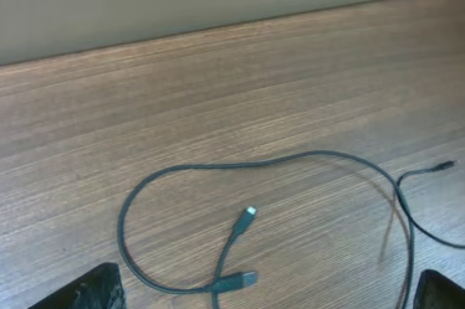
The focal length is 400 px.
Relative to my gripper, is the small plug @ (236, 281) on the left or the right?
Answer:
Left
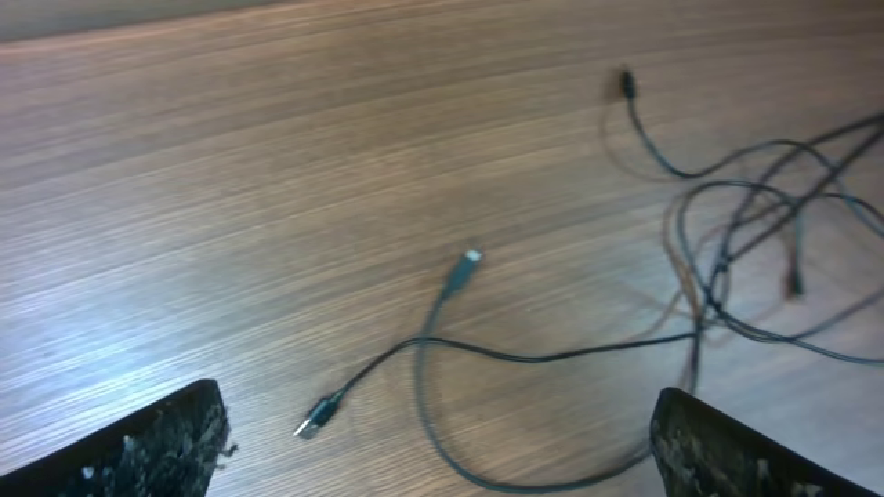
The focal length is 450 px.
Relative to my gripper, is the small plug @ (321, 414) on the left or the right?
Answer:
Left
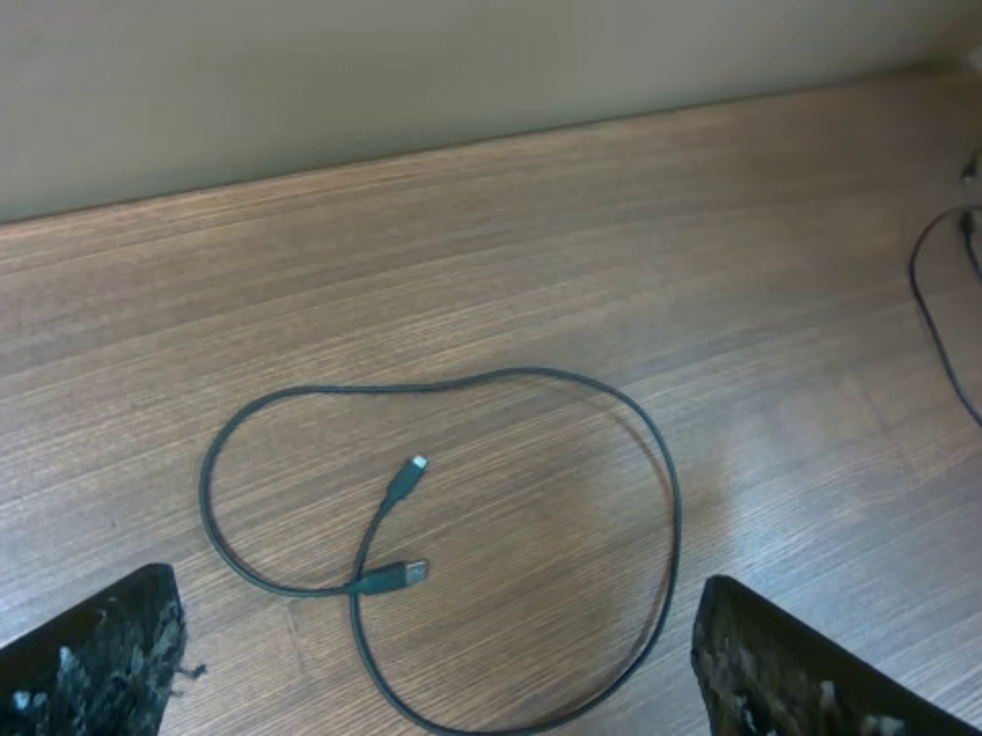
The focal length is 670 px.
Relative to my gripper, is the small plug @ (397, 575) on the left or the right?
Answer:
Left
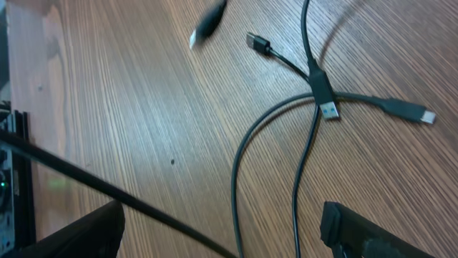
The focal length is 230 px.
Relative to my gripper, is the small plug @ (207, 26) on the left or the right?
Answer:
Left
